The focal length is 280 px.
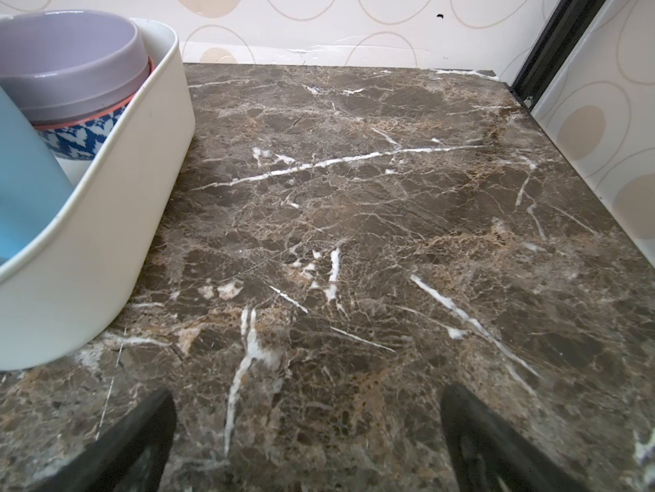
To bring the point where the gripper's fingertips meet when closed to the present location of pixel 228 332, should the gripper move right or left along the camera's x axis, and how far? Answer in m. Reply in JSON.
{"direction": "left", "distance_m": 0.053}

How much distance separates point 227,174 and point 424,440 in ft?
0.736

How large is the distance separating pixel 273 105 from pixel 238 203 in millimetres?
143

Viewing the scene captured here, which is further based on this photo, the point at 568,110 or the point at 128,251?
the point at 568,110

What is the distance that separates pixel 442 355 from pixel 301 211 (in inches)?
5.25

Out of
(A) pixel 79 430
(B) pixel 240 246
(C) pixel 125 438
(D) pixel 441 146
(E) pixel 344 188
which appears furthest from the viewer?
(D) pixel 441 146

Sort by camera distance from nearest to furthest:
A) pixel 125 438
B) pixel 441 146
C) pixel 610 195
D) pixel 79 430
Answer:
pixel 125 438, pixel 79 430, pixel 441 146, pixel 610 195

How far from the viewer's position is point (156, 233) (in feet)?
0.643

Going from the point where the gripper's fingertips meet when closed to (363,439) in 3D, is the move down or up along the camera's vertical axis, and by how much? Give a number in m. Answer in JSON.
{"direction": "down", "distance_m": 0.041}

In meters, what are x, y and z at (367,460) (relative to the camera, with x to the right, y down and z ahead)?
(0.019, 0.097, 0.135)

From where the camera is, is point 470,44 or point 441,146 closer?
point 441,146

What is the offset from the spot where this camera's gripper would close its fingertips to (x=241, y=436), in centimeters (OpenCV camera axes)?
(-3.6, 3.9, 4.1)

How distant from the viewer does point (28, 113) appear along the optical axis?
0.159 metres

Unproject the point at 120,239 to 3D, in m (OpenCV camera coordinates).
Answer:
(-0.112, -0.003, 0.142)

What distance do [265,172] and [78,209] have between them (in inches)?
5.80

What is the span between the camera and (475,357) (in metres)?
0.168

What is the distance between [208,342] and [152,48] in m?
0.229

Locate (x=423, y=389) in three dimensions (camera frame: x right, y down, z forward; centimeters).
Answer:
(5.2, 7.4, 15.6)

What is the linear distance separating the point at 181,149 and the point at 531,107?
461mm

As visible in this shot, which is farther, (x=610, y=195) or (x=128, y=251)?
(x=610, y=195)

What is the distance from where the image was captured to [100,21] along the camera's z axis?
20.9 cm

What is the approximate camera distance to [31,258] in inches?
3.76

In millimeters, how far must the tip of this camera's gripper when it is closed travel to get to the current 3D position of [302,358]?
65

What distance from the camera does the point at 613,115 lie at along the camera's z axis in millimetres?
312

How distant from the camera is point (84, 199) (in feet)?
0.379

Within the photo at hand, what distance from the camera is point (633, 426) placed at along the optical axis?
0.155 metres

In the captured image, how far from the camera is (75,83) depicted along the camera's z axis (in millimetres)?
159
